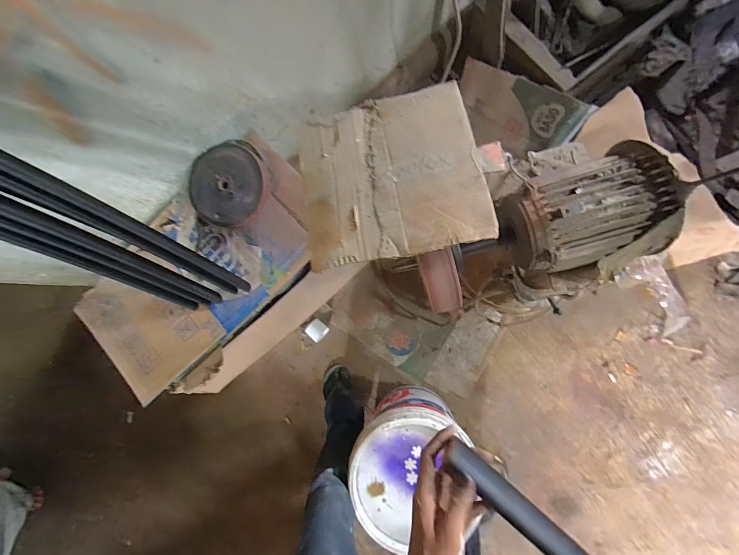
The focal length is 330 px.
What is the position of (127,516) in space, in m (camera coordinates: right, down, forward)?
(-0.926, 0.912, 1.246)

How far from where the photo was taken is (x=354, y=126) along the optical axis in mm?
423

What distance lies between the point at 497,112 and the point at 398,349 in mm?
864

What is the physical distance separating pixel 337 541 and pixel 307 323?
0.638m

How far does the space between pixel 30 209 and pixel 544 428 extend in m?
1.371

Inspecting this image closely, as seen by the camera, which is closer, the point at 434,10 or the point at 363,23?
the point at 363,23

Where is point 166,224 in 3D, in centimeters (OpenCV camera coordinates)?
(-54.4, -14.1, 87.5)

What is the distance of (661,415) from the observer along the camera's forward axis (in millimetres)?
1021

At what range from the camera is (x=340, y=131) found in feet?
1.396

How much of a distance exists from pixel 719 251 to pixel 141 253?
1528mm

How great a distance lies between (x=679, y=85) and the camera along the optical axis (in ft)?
3.344

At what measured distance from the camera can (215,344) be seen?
0.804 meters

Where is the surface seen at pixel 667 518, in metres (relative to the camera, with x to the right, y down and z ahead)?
(0.924, 0.747, 1.010)

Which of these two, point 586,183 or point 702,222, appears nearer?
point 586,183

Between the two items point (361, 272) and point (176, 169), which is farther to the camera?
point (361, 272)

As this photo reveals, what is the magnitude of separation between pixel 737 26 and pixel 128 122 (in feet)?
5.174

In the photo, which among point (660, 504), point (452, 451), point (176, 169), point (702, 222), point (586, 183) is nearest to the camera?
point (452, 451)

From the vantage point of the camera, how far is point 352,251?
380 mm

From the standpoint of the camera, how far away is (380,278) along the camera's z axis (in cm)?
112.8

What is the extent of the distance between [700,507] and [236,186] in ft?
5.363

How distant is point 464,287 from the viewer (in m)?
0.764

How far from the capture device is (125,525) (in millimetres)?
1245

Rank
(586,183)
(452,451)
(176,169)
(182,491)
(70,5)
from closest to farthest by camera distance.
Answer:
(452,451) → (586,183) → (70,5) → (176,169) → (182,491)
